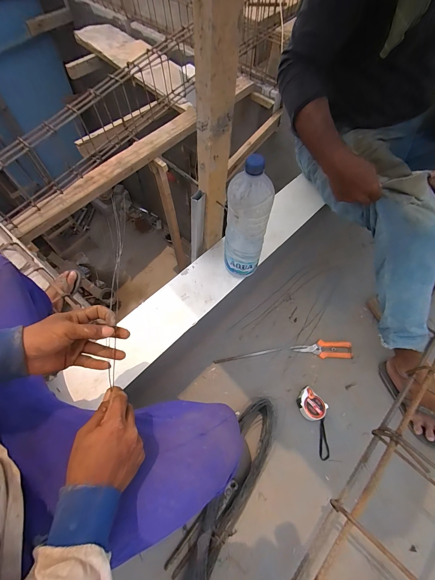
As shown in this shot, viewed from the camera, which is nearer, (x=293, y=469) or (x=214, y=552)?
(x=214, y=552)

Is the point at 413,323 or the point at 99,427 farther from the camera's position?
the point at 413,323

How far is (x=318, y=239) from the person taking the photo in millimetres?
944

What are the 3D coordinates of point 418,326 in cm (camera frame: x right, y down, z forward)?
(48.4, 8.7, 63.8)

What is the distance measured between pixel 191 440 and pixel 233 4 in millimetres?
613

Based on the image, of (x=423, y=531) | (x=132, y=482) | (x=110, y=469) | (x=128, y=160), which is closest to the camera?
(x=110, y=469)

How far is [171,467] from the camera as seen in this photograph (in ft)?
1.345

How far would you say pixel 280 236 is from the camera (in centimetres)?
75.9

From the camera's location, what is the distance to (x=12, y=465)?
0.375 m

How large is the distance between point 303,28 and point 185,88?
1.606 meters

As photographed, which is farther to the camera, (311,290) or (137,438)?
(311,290)

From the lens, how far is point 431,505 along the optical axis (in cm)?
63.8

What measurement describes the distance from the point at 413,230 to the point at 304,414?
0.523 metres

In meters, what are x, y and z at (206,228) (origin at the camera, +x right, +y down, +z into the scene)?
(-0.026, -0.152, 0.653)

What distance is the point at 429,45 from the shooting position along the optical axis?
0.600m

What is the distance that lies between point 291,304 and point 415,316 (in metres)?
0.331

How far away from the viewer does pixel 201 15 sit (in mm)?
317

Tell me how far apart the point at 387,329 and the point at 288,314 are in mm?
270

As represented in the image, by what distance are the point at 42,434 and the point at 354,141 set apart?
2.921 ft

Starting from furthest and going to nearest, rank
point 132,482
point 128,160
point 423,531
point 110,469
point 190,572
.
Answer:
point 128,160
point 423,531
point 190,572
point 132,482
point 110,469

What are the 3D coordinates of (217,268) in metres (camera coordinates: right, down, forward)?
(-0.001, -0.057, 0.699)

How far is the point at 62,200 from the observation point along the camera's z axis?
153.4cm

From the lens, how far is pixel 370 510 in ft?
2.107
